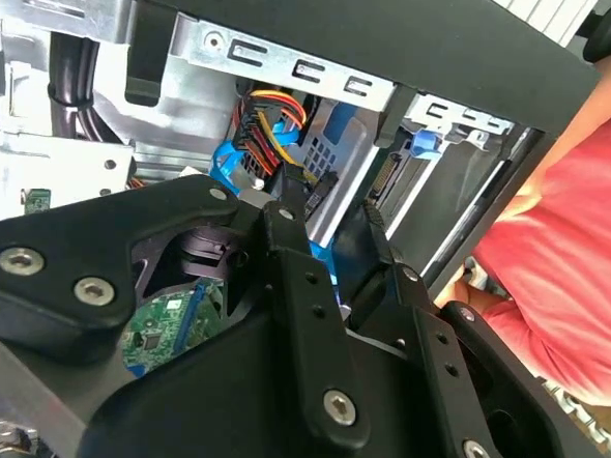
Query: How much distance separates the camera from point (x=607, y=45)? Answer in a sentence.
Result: Point (x=607, y=45) sits 0.611 m from the camera.
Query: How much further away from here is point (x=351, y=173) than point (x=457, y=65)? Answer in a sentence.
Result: Point (x=351, y=173) is more remote from the camera than point (x=457, y=65) by 0.056 m.
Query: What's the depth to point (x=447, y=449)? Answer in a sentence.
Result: The depth of point (x=447, y=449) is 0.065 m.
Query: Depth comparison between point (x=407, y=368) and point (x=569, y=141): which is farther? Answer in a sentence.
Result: As for point (x=407, y=368) and point (x=569, y=141), the farther away is point (x=569, y=141).
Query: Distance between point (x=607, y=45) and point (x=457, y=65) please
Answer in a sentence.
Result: Point (x=607, y=45) and point (x=457, y=65) sit about 0.633 m from each other.
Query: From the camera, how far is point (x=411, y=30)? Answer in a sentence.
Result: Point (x=411, y=30) is at a depth of 0.136 m.
